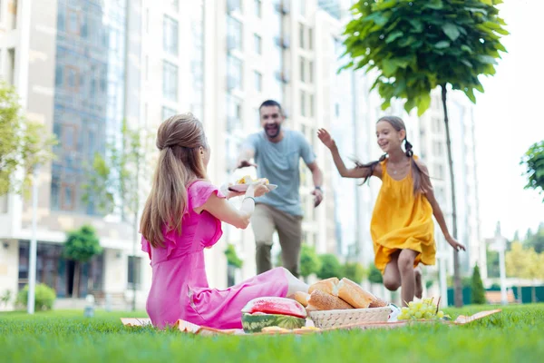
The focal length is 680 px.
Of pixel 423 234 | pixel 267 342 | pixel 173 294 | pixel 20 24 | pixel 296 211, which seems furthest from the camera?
pixel 20 24

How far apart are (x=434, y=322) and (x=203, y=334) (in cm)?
130

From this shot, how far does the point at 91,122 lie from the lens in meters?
31.1

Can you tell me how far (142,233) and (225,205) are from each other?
58 centimetres

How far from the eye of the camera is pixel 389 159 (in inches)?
263

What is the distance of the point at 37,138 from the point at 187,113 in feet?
41.7

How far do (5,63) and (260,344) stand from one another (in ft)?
91.6

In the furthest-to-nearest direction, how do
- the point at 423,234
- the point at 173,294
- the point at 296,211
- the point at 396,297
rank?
the point at 396,297, the point at 296,211, the point at 423,234, the point at 173,294

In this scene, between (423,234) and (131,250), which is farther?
(131,250)

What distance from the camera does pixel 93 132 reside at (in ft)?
102

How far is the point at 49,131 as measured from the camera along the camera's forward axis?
2891 cm

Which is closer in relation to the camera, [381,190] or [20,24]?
[381,190]

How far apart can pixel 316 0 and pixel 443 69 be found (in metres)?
48.1

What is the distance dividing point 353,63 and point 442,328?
224 inches

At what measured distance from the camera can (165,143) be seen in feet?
15.4

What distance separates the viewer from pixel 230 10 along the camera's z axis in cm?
3941

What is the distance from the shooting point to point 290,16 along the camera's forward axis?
1879 inches

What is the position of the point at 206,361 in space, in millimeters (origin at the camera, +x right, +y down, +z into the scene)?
(-218, 596, 2238)

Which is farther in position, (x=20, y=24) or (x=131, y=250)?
(x=131, y=250)

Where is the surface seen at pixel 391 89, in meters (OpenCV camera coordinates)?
(1.50, -1.16, 8.53)

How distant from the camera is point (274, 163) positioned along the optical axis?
7.66 metres

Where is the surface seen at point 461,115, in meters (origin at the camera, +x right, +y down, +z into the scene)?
(22.31, -7.72, 79.44)

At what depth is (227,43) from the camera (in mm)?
38781
